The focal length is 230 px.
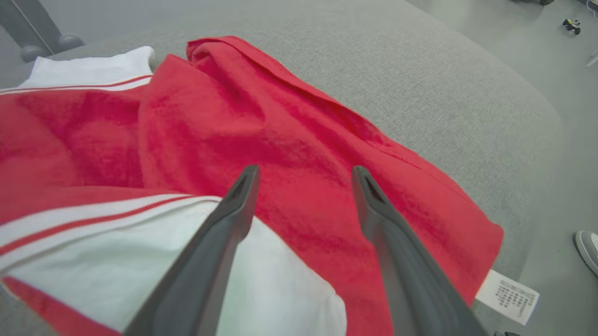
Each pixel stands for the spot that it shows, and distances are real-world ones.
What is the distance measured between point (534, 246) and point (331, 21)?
36.6cm

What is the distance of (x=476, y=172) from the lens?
23.2 centimetres

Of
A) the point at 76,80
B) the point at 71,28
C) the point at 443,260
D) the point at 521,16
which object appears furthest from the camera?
the point at 521,16

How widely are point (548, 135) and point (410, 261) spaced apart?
1.330ft

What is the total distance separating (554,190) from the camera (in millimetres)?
258

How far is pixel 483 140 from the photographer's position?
25.8cm

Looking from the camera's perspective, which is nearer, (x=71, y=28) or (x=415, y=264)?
(x=415, y=264)

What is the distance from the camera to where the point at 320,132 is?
177mm

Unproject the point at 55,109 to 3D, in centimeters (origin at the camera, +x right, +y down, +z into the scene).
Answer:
(-14.9, -3.1, 13.1)

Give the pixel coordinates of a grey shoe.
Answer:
(588,245)

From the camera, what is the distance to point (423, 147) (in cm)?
22.9

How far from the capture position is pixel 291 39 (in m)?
0.287

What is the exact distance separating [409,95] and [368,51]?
8.6cm

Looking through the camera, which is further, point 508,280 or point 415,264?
point 508,280

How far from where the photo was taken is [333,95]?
24.1 cm

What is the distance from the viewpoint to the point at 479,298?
0.156 meters

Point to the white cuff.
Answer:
[163, 242]

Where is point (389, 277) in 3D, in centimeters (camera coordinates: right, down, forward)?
(2.7, 3.5, 6.6)
